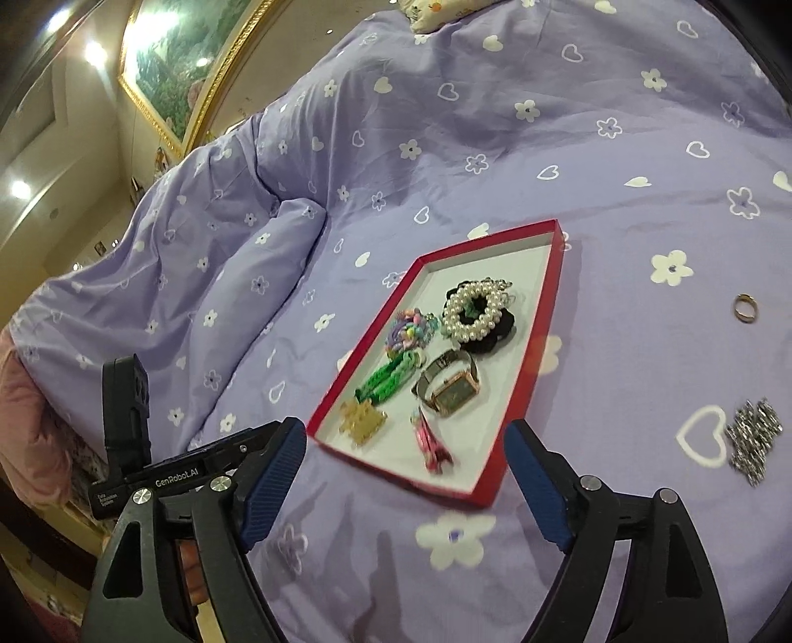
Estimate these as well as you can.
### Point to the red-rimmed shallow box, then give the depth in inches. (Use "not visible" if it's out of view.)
<538, 347>, 8.2 inches

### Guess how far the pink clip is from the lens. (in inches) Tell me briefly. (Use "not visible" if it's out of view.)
8.0 inches.

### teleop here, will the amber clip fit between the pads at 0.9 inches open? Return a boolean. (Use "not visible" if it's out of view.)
false

